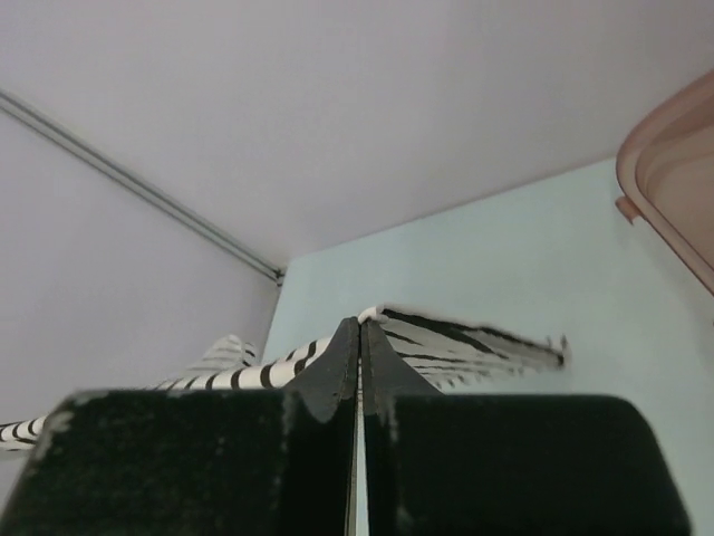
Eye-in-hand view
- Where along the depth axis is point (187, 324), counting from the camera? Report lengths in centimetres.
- ~91.0cm
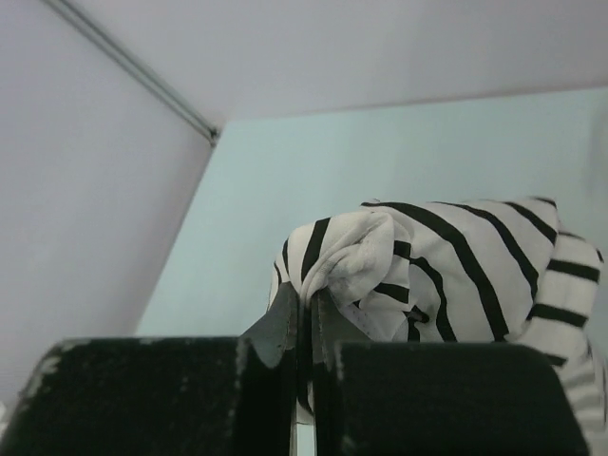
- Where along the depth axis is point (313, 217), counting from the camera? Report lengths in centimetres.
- ~61.7cm
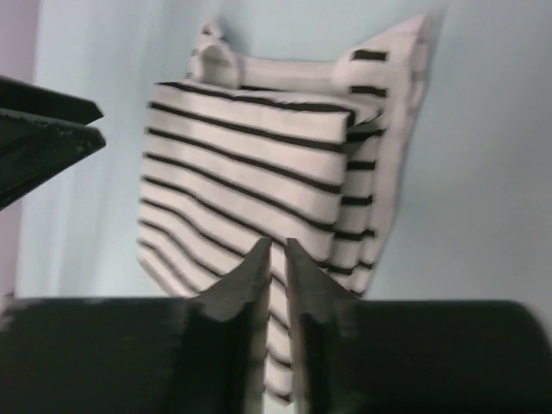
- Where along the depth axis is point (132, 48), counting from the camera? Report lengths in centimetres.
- ~34.0cm
